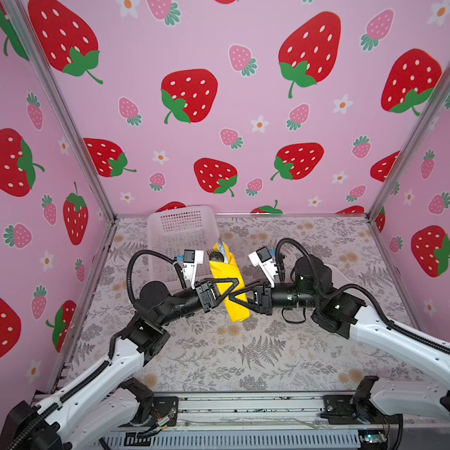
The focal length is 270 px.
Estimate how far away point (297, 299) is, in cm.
59.7
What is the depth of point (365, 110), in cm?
92.8
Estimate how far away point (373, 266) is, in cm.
107.3
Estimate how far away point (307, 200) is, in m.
1.23
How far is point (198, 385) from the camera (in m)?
0.80
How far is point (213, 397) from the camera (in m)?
0.79
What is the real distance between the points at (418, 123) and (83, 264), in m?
1.31
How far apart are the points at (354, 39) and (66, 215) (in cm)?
104.1
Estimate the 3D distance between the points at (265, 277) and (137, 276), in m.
0.61
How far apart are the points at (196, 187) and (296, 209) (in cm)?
47.6
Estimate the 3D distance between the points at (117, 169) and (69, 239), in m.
0.33
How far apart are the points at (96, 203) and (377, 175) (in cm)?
118.0
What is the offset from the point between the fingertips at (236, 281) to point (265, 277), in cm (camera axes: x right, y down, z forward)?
6.4, -1.5, -4.9
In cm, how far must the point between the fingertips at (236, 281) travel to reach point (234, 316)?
8.5
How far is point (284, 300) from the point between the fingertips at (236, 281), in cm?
12.5
